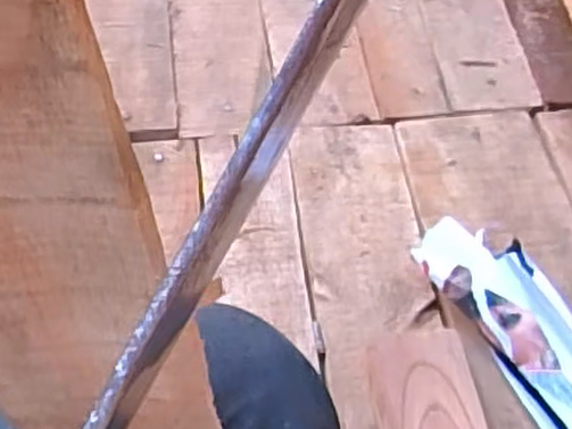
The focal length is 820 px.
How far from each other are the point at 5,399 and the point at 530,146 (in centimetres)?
53.5

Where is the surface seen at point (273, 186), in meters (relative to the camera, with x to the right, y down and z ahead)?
(-0.011, -0.023, 0.656)

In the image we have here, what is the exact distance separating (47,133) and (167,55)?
1.876ft

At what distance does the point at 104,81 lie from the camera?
164mm

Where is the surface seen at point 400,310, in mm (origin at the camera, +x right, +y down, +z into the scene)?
(83, 70, 603)

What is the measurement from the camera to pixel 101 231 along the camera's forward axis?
204 millimetres

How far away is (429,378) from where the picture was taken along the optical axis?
0.544 metres

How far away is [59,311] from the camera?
0.232m

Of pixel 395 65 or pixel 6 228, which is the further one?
pixel 395 65

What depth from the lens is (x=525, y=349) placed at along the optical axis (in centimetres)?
53.9

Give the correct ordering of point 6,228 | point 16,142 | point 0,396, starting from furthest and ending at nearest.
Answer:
point 0,396 > point 6,228 > point 16,142

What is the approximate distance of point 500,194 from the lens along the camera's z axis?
0.667 m

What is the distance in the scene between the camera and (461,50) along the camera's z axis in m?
0.751

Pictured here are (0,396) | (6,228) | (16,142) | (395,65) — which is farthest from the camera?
(395,65)

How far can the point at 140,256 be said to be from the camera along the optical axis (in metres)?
0.209

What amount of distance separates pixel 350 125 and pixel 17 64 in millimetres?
549

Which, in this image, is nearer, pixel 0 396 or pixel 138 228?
pixel 138 228

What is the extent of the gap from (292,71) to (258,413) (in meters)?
0.155

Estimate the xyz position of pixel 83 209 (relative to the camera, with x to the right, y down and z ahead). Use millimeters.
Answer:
(-50, -1, 197)

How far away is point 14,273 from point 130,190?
51 mm

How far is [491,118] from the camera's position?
70.6cm

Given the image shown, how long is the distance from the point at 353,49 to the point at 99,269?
0.562 meters

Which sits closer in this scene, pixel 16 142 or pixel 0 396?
pixel 16 142
